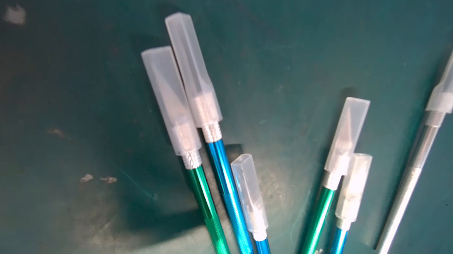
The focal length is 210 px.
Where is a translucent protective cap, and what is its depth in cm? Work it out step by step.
Position in the image: (158, 57)
Opposite edges: (158, 104), (185, 96)
Size in pixels = sqrt((185 - 158)^2 + (104 - 96)^2) = 28 px
Actual size: about 1.2 cm
Distance from the camera = focal length * actual size / size in pixels = 210 * 1.2 / 28 = 9.0 cm
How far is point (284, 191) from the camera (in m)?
0.127
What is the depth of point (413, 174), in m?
0.153
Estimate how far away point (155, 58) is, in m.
0.086
